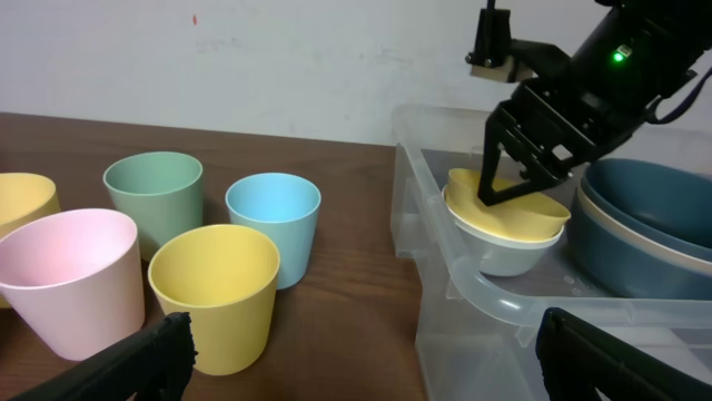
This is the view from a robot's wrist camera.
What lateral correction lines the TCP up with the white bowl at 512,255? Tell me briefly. About 13.6 cm right, I think.
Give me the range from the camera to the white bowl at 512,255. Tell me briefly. Approximately 31.7 cm.
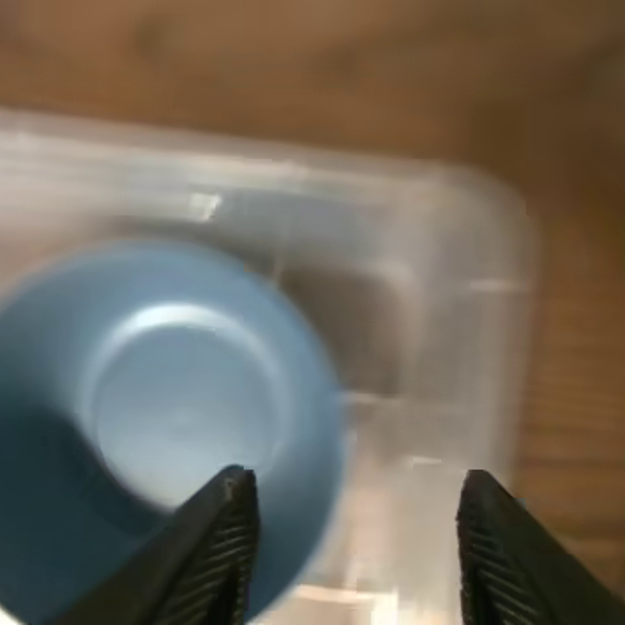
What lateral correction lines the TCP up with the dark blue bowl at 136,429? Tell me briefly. About 11.0 cm left, I think.
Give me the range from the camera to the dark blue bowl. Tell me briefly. Approximately 29.0 cm.
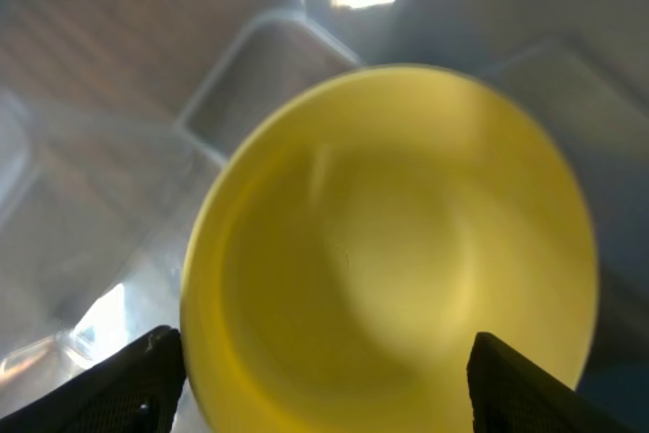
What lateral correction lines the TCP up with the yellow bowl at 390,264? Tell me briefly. About 2.4 cm right, I think.
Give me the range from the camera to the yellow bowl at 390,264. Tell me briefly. Approximately 14.8 cm.
